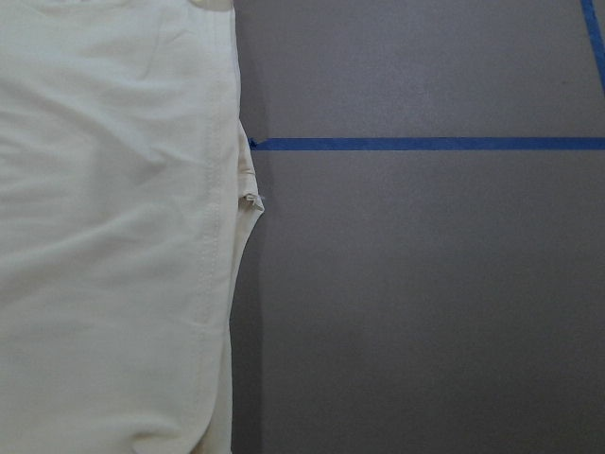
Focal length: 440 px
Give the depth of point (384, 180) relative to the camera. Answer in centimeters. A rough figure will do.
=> Roughly 30 centimeters from the viewpoint.
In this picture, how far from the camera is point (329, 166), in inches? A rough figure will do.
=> 12 inches, roughly.
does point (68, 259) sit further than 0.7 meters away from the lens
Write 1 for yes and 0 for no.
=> 0
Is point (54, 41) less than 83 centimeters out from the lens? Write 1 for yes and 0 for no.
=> 1
